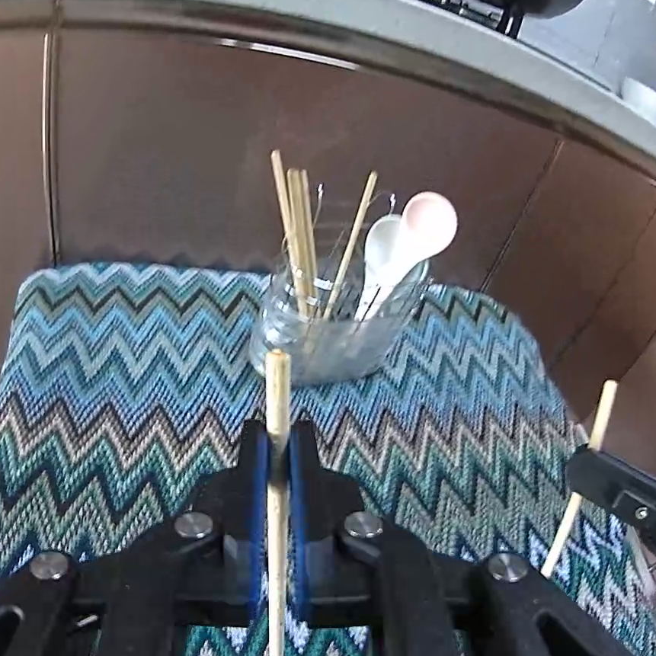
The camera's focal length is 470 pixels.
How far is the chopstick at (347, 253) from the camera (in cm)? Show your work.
Actual span ~ 13.0 cm
Endpoints: (326, 319), (375, 171)
Span in the image = sqrt((375 - 326)**2 + (319 - 171)**2) = 156 px
Distance = focal length * actual span / span in the image = 470 * 13.0 / 156 = 39.2 cm
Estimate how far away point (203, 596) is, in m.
0.068
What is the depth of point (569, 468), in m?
0.156
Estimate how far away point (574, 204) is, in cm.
54.3
